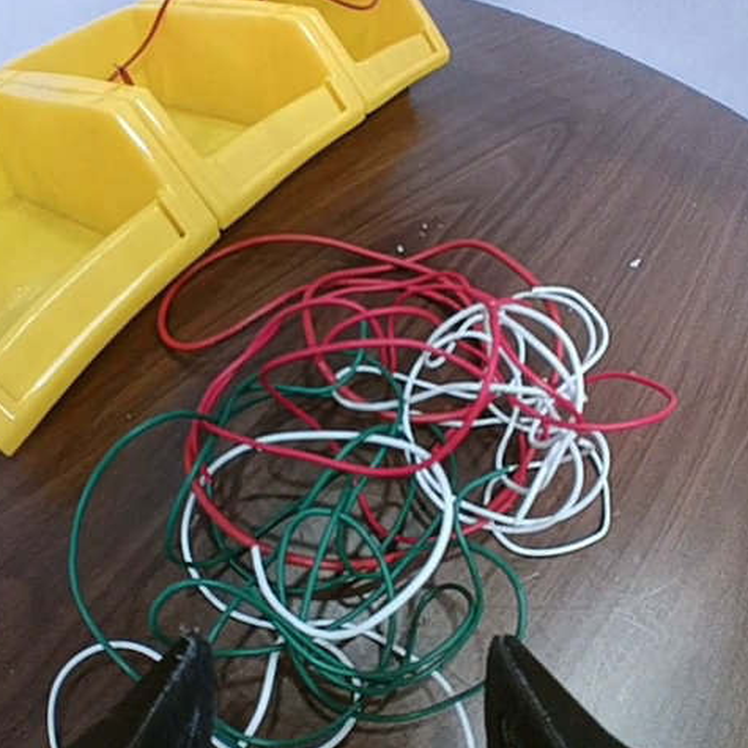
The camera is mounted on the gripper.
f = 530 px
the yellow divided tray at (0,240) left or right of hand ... Left
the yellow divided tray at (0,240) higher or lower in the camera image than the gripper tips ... Higher
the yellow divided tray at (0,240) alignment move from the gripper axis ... Left: 19.1 cm / up: 6.2 cm
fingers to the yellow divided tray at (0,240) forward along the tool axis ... 18.9 cm
